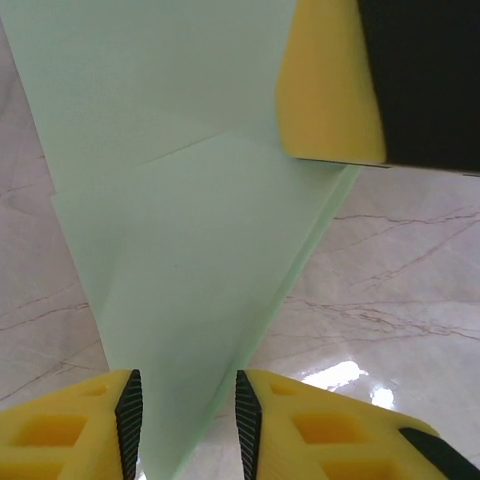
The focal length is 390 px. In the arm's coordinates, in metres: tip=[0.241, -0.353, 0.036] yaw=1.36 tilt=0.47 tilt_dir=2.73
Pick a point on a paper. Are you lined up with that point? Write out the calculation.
Paper: pixel (192, 247)
Going straight down, the gripper lands at: (181, 365)
Gap right in the image ≈ 0.003 m
Gap up in the image ≈ 0.033 m
Image right, in the arm's axes = (cos(yaw), sin(yaw)) = (cos(1.36), sin(1.36)) = (0.209, 0.978)
Image up, in the arm's axes = (-sin(yaw), cos(yaw)) = (-0.978, 0.209)
Move = gap right * image right + gap up * image up = 0.003 * (0.209, 0.978) + 0.033 * (-0.978, 0.209) = (-0.032, 0.010) m
Goal = tip + move = (0.241, -0.353) + (-0.032, 0.010) = (0.209, -0.343) m
Distance to move = sqrt((-0.032)^2 + 0.010^2) = 0.034 m
Lined up (within 0.02 m)? 0.034 >= 0.02, so no
